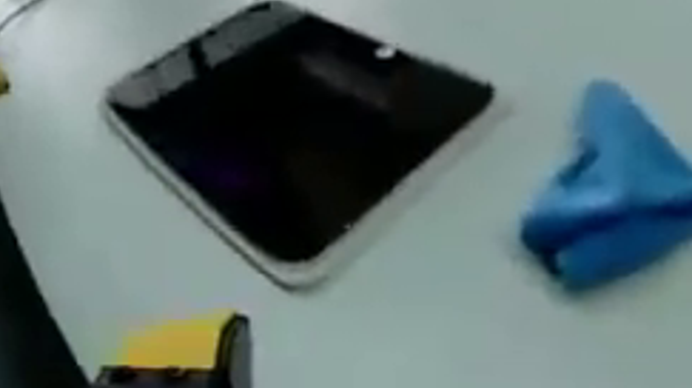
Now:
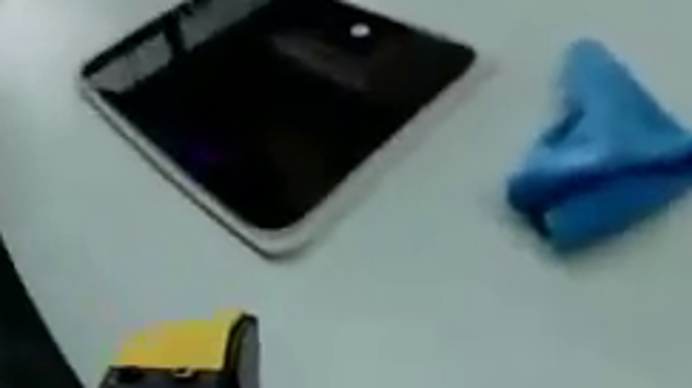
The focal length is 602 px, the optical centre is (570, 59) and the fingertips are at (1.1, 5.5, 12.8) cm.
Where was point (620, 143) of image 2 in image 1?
[634, 184]
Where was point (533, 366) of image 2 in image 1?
out of view
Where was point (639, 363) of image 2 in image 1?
out of view
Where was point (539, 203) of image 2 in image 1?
[552, 244]
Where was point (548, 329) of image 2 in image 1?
[557, 366]
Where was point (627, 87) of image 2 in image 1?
[642, 128]
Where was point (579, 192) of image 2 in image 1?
[592, 233]
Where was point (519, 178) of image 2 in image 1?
[533, 217]
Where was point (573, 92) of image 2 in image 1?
[589, 133]
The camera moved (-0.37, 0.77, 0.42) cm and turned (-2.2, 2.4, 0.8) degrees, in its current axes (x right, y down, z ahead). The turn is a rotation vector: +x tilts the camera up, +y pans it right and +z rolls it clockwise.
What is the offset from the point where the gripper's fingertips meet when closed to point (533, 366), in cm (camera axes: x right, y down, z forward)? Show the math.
Same point in image 1: out of view, so can't triangulate
Depth ~ 18.6 cm
Right of the camera ~ -1.3 cm
Down from the camera ~ 10.5 cm
From the fingertips = (right, down, depth) - fingertips = (-1.3, 10.5, 18.6) - (1.1, 5.5, 12.8) = (-2.4, 5.0, 5.8) cm
Would closing now pinch that exact spot? no
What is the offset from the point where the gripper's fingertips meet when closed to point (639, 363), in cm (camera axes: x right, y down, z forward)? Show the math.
Same point in image 1: out of view, so can't triangulate
Depth ~ 18.8 cm
Right of the camera ~ 2.4 cm
Down from the camera ~ 10.5 cm
From the fingertips = (right, down, depth) - fingertips = (2.4, 10.5, 18.8) - (1.1, 5.5, 12.8) = (1.3, 5.0, 6.0) cm
Would closing now pinch that exact spot? no
